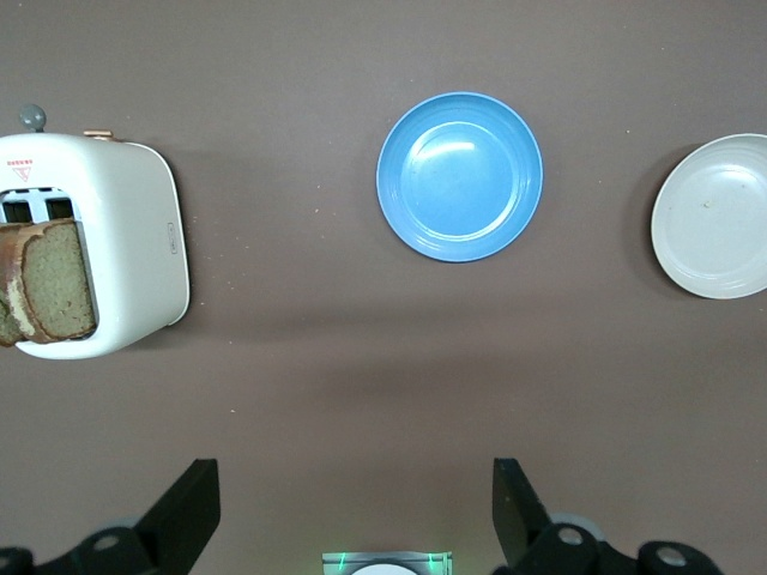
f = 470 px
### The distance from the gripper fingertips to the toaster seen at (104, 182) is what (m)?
About 0.422 m.

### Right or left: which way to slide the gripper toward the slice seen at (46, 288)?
Left.

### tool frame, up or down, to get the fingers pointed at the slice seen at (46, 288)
Up.

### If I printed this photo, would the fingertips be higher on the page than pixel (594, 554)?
Yes.

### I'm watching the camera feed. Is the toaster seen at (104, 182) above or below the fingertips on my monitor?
Above.

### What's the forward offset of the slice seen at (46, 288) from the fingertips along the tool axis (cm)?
About 24.5 cm.

